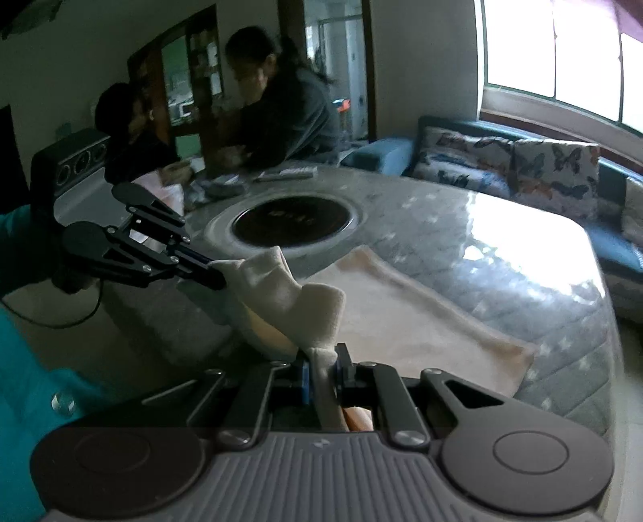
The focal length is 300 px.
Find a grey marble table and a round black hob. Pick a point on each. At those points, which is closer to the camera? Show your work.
Grey marble table: at (502, 249), depth ≈ 45.5 cm
Round black hob: at (291, 219), depth ≈ 59.0 cm
Compare the depths: 45.5 < 59.0
Closer to the camera: grey marble table
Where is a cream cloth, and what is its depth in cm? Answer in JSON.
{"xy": [402, 313], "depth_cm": 34.2}
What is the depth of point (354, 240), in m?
0.503
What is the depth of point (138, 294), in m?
0.420
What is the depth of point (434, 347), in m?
0.297
